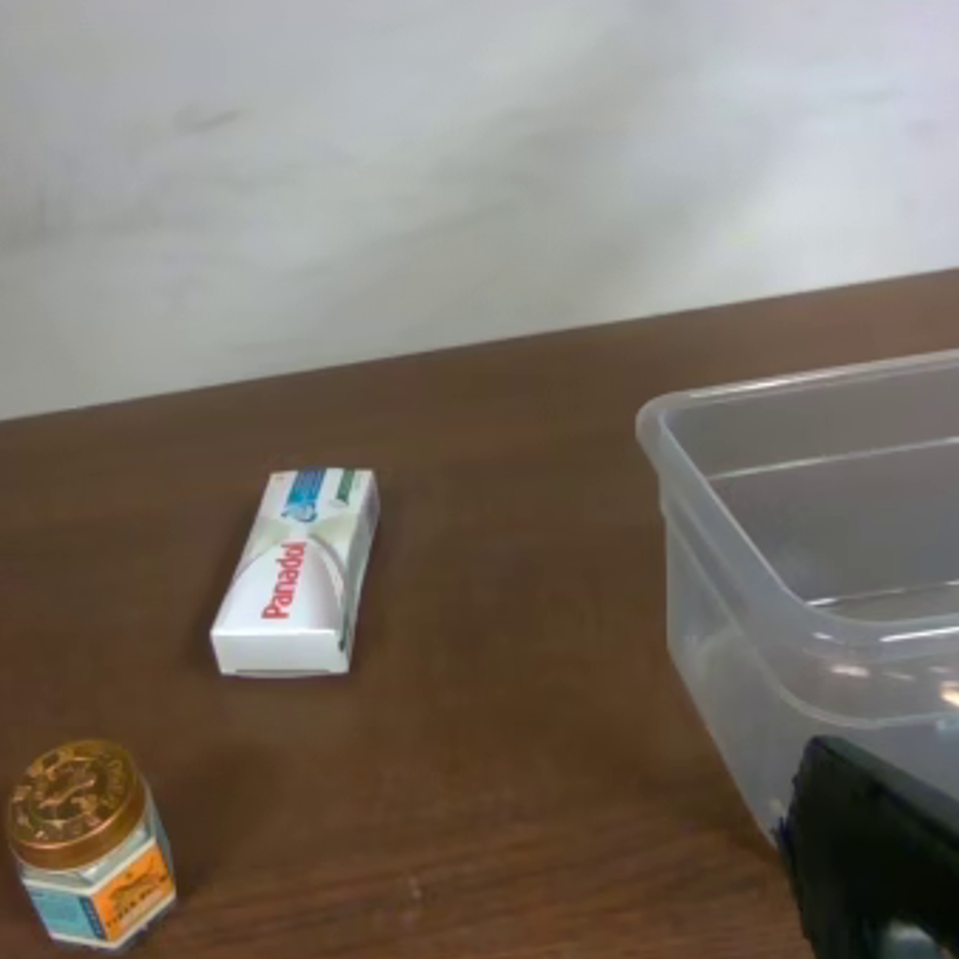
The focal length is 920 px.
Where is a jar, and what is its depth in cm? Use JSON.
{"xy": [86, 838], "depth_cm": 24.7}
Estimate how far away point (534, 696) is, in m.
0.34
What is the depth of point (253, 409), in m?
0.58
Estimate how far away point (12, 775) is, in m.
0.34
